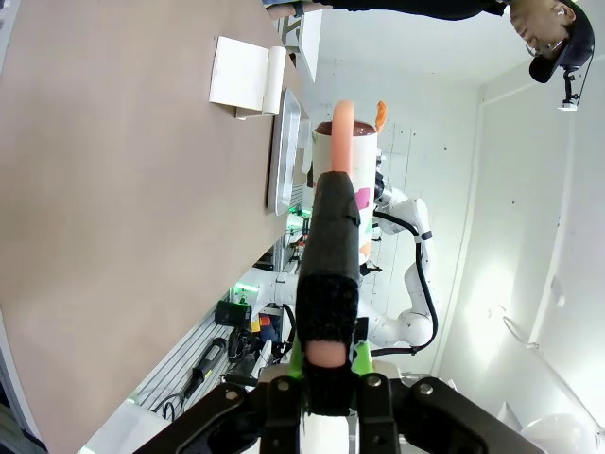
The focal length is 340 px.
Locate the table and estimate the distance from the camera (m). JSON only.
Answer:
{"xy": [112, 189], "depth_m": 0.272}

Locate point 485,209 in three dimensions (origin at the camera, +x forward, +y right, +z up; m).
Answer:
(3.343, 1.971, 0.243)

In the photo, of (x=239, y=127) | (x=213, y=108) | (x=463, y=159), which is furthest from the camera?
(x=463, y=159)

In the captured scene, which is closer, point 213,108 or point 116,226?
point 116,226

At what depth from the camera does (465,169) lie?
3.679m

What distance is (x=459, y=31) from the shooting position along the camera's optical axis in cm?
249.8

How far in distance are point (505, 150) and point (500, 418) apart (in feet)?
8.151

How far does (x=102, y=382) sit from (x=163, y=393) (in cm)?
45.1

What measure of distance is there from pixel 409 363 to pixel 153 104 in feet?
15.321

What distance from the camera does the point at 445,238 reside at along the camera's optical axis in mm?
3840

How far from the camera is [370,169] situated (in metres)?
0.216

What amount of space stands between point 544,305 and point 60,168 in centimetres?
273.8

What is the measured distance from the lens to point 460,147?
3655mm

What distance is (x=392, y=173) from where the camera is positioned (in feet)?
12.751

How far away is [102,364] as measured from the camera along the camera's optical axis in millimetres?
268

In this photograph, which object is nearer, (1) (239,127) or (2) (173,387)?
(1) (239,127)

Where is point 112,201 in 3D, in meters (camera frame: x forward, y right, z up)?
(0.272, -0.169, 0.027)

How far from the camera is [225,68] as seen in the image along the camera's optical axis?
445 mm
